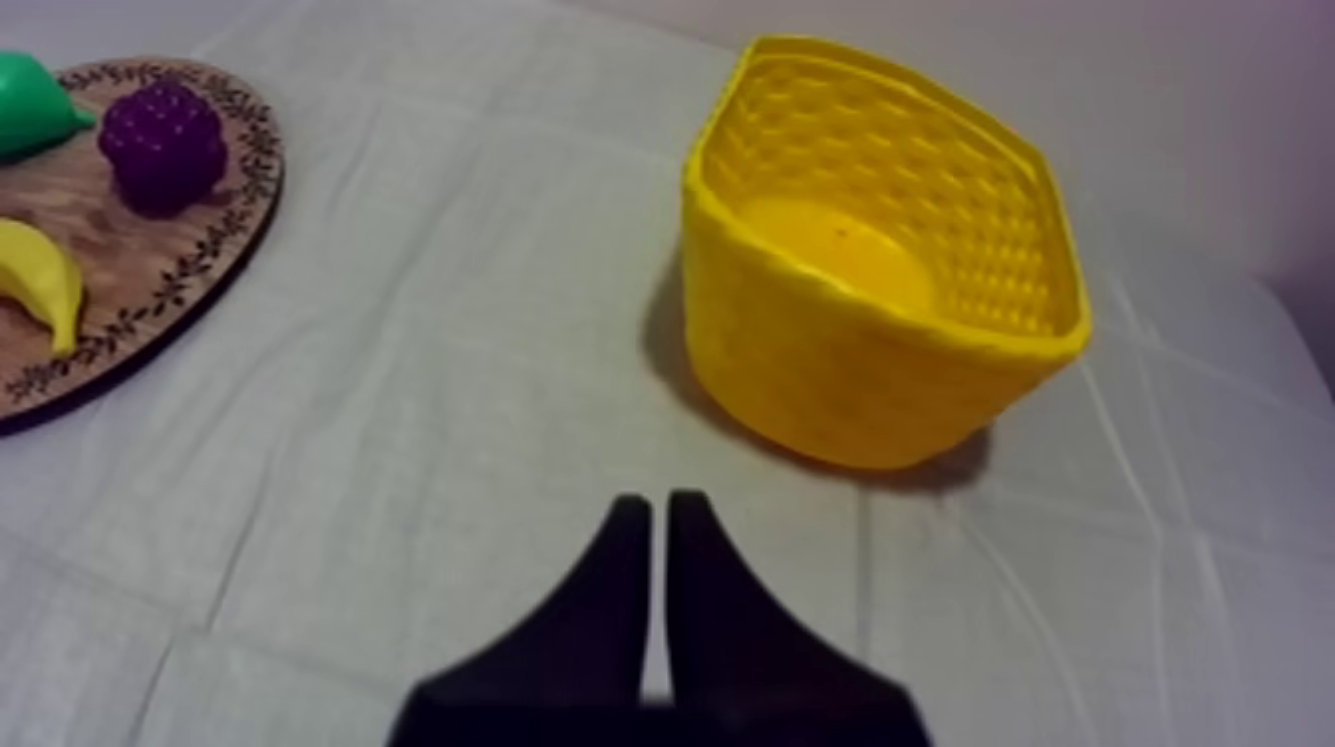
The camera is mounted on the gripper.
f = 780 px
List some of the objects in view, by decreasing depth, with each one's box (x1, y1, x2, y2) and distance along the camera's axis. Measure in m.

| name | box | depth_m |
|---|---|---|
| yellow basket | [683, 38, 1091, 469] | 0.431 |
| purple toy grapes | [97, 79, 226, 217] | 0.294 |
| round wooden board | [0, 58, 282, 433] | 0.287 |
| yellow toy banana | [0, 219, 83, 358] | 0.248 |

